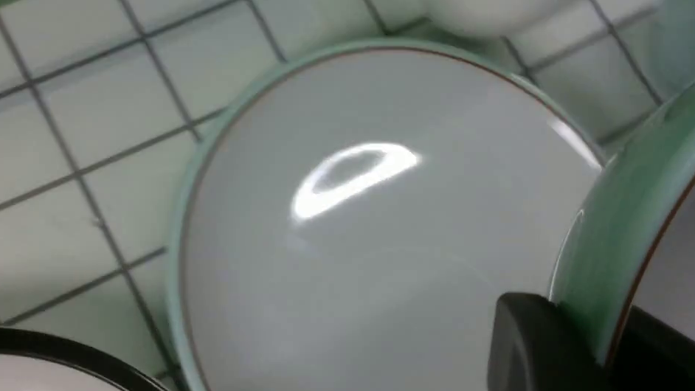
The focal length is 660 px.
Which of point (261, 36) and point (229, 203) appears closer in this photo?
point (229, 203)

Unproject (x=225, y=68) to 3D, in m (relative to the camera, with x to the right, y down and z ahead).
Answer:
(-0.048, -0.050, 0.261)

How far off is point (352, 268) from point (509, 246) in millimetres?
62

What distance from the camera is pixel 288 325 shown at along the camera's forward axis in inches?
9.48

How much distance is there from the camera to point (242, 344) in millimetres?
230

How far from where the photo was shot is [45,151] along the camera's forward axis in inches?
9.50

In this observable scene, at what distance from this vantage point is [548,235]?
0.26 metres

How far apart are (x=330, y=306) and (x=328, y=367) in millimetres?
22

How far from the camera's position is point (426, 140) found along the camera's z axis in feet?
0.88

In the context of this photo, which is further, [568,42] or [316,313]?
[568,42]

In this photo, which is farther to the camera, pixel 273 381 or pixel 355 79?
pixel 355 79

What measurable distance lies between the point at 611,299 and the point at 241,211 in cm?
16.8

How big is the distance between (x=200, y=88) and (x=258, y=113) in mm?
27

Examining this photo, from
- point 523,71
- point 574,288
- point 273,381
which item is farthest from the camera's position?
point 523,71

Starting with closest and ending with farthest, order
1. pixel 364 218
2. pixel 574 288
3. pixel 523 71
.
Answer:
pixel 574 288 < pixel 364 218 < pixel 523 71

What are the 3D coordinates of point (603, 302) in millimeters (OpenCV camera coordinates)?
(35, 15, 95)

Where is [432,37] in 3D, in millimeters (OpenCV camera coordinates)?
(35, -66, 280)

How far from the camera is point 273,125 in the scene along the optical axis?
0.829ft

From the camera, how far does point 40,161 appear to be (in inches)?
9.46

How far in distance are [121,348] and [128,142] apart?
0.08 metres

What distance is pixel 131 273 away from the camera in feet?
0.78

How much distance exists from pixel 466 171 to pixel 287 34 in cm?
9.1

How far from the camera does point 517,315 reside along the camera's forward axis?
0.371 ft
